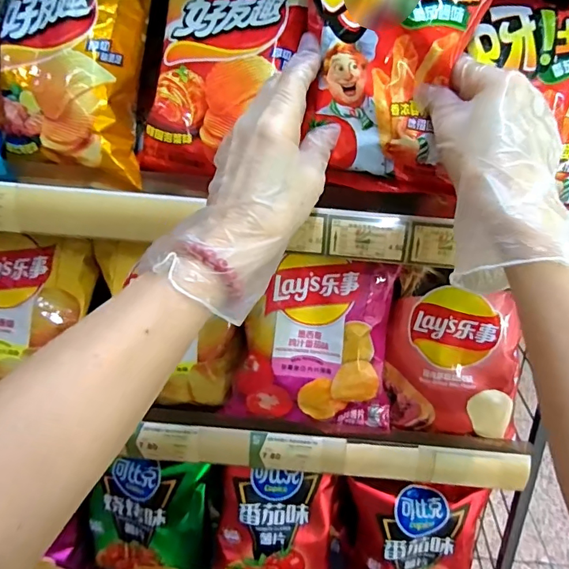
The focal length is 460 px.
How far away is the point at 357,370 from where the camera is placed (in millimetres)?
411

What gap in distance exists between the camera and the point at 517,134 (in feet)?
0.777

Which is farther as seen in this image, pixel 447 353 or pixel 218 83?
pixel 447 353

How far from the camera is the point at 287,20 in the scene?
1.115ft

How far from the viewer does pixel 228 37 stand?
35.4 cm

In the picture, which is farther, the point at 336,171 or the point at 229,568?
the point at 229,568

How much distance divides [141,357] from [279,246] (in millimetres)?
98

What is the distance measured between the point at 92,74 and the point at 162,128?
61 mm

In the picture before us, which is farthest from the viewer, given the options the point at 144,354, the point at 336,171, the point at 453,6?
the point at 336,171

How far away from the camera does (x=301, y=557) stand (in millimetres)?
534

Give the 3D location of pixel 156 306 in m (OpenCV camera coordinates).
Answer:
(-0.065, 0.010, 0.252)

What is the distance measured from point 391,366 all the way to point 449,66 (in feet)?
0.899

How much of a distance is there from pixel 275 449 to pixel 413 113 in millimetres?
331

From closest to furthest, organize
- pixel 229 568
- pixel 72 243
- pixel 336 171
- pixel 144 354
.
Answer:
pixel 144 354, pixel 336 171, pixel 72 243, pixel 229 568

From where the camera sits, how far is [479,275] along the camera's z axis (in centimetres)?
26.8

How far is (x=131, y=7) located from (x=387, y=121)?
22.7 cm

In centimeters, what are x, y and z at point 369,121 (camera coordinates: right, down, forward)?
(6.1, -11.6, 31.3)

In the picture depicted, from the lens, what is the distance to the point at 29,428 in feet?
0.723

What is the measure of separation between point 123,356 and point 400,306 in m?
0.264

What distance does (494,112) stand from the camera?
0.796 feet

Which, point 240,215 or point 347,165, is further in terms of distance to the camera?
point 347,165

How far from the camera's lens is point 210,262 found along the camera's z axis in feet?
0.845

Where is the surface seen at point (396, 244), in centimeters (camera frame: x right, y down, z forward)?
(9.1, -3.3, 35.9)
